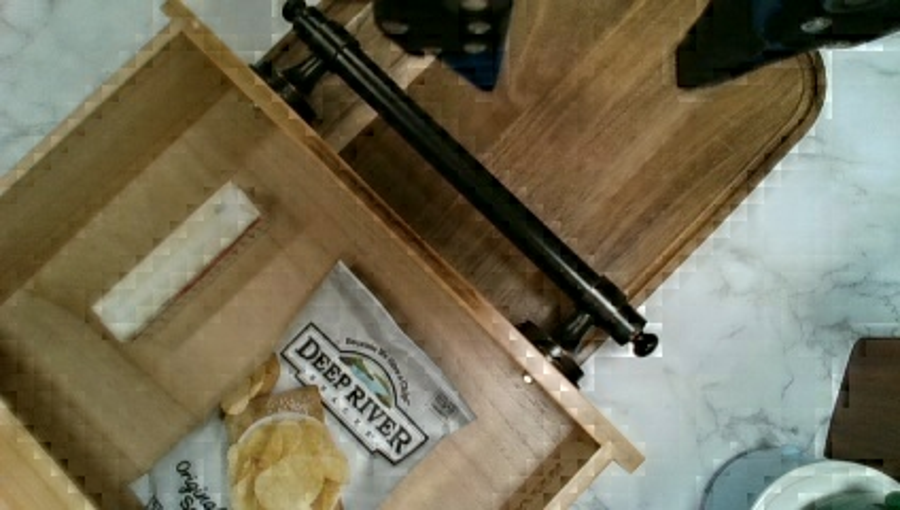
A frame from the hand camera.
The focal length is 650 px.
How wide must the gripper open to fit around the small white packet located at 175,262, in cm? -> 2.9
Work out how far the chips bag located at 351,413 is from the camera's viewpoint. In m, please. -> 0.388
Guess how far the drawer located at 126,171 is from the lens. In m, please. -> 0.433
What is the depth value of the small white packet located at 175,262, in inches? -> 15.8
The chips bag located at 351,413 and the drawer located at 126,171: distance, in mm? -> 220
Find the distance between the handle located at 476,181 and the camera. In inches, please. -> 15.1
